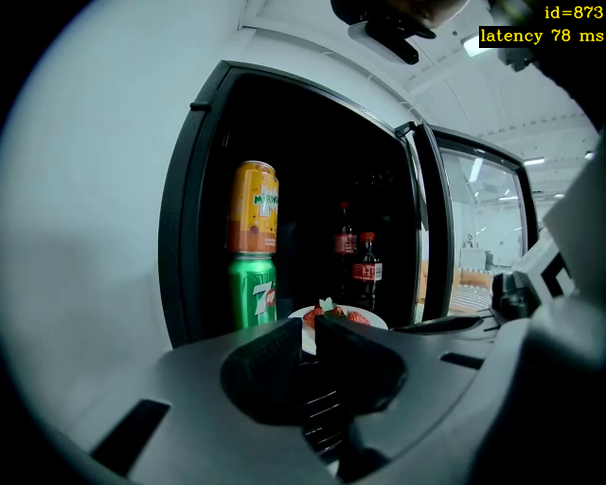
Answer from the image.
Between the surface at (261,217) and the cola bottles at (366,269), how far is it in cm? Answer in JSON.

{"result_cm": 20.0}

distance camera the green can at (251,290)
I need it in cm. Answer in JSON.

{"result_cm": 14.1}

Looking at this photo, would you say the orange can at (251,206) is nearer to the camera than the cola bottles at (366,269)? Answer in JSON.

{"result": true}

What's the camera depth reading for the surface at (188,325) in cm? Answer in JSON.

{"result_cm": 8.7}

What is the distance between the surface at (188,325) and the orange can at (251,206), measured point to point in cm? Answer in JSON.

{"result_cm": 12.4}

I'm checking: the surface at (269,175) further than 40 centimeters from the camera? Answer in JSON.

{"result": false}

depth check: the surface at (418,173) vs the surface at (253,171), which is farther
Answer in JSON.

{"result": "surface at (418,173)"}

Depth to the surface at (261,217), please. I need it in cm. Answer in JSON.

{"result_cm": 14.7}

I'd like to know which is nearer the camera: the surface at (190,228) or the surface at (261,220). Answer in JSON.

{"result": "surface at (190,228)"}

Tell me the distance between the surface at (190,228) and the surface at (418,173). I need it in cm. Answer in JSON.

{"result_cm": 39.0}

